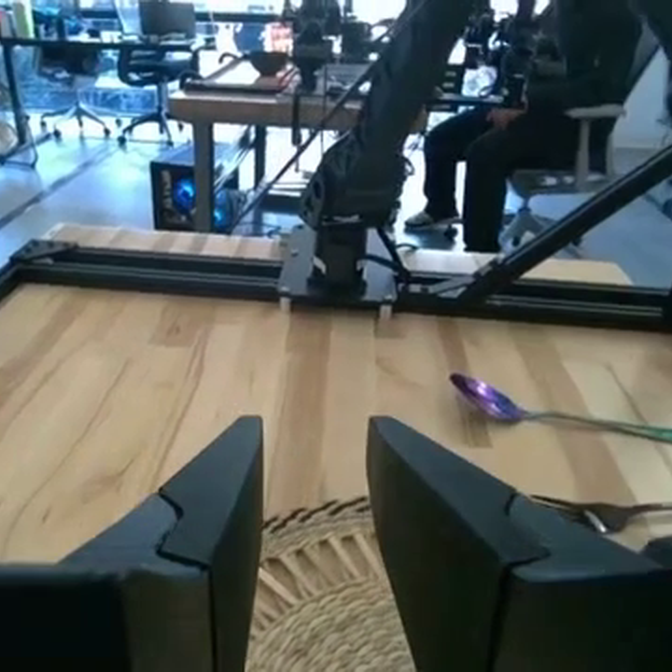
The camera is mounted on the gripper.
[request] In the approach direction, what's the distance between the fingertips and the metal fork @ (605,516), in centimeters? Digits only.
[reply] 24.7
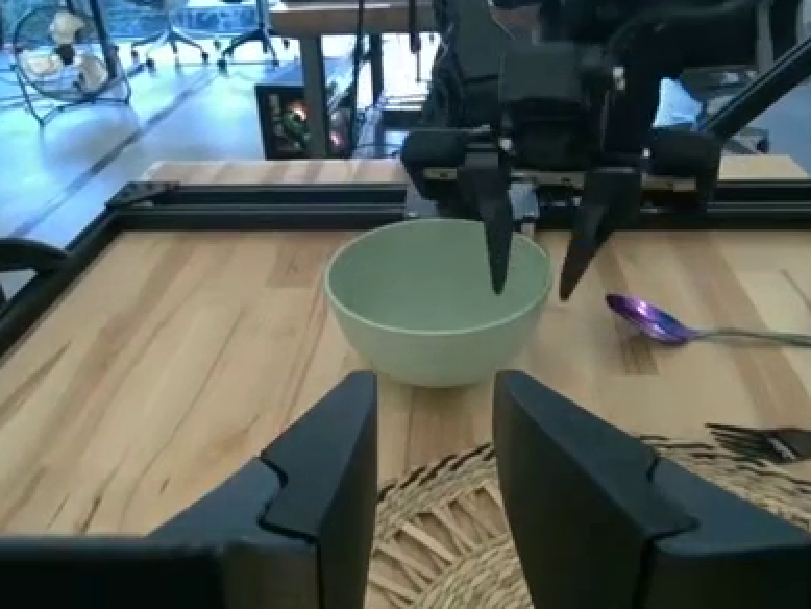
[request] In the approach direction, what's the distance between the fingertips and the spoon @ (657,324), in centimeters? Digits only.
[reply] 36.0
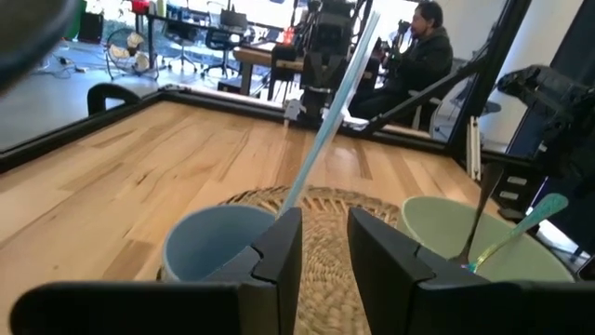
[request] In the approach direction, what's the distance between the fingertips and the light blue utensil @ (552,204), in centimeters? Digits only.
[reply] 19.7
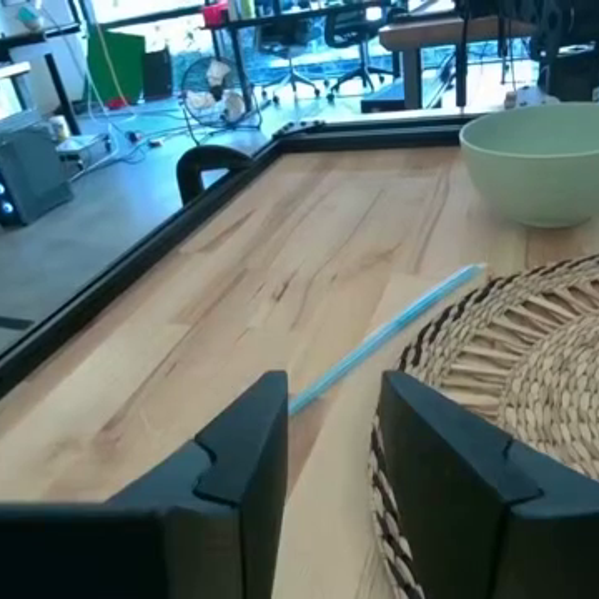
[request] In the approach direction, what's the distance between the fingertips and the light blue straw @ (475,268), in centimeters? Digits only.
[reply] 30.2
